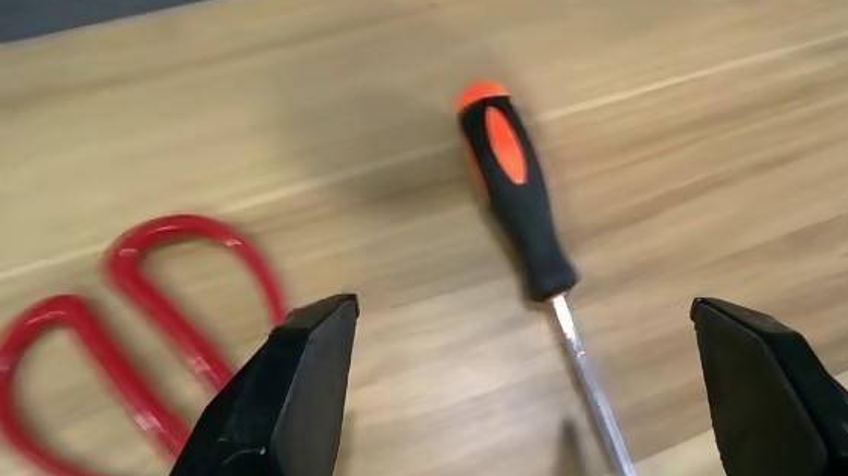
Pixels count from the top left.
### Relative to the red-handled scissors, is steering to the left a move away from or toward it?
Toward.

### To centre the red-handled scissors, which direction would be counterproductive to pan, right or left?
Right.

